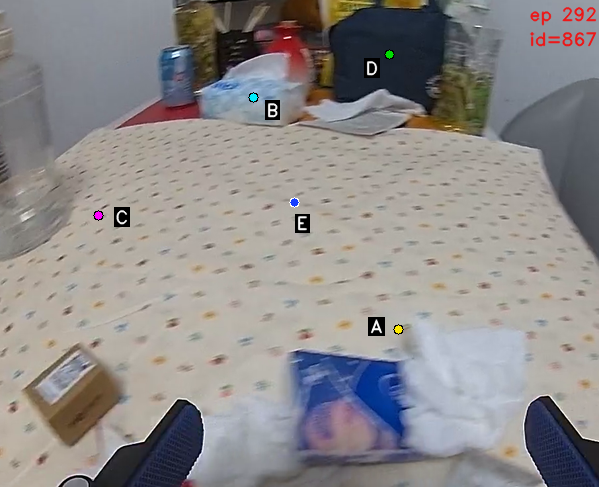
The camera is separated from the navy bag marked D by 0.616 m.
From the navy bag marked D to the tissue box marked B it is 0.245 m.
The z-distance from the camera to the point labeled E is 0.379 m.
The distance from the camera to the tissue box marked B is 0.547 m.
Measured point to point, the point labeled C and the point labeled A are 0.306 m apart.
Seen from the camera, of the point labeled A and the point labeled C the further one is the point labeled C.
